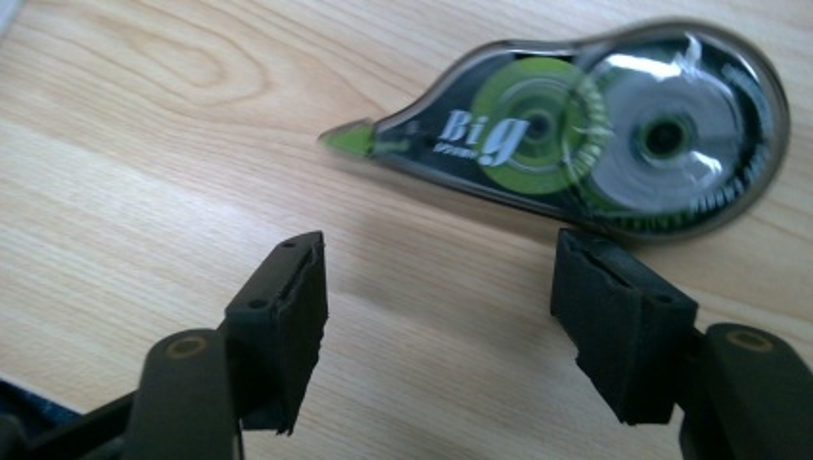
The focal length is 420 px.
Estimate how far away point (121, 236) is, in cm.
12.7
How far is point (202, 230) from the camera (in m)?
0.12
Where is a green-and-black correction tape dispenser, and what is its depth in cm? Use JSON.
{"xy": [614, 131], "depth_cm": 9.4}
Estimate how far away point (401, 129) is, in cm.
10.2
